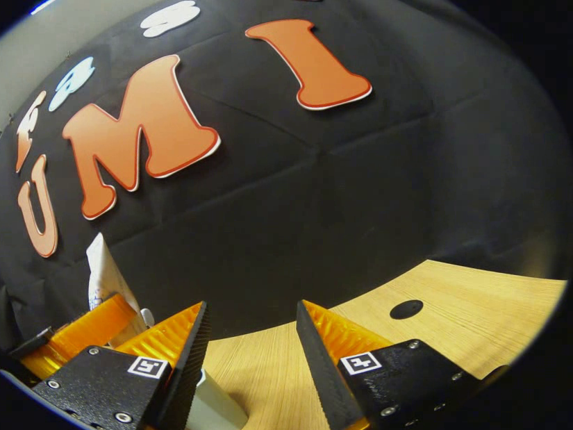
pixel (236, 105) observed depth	34.7 centimeters.
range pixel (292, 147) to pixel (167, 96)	27.6 centimeters.
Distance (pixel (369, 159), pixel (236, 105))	26.0 centimeters.
